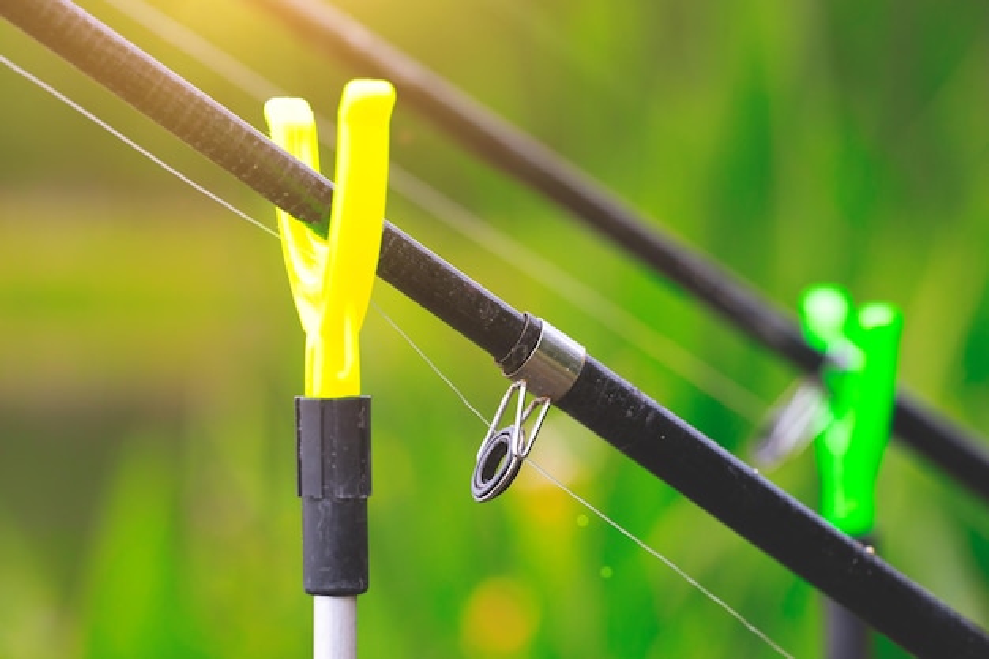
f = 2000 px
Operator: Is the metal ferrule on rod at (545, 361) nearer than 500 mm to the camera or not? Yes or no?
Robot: Yes
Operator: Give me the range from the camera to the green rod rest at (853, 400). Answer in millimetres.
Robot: Looking through the camera, the green rod rest at (853, 400) is about 560 mm away.
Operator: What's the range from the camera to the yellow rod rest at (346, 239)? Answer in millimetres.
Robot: The yellow rod rest at (346, 239) lies at roughly 376 mm from the camera.
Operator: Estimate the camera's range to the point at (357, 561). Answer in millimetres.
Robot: Looking through the camera, the point at (357, 561) is about 385 mm away.
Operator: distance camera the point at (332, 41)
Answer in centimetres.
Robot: The point at (332, 41) lies at roughly 60.9 cm from the camera.
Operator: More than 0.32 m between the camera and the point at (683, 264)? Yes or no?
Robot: Yes
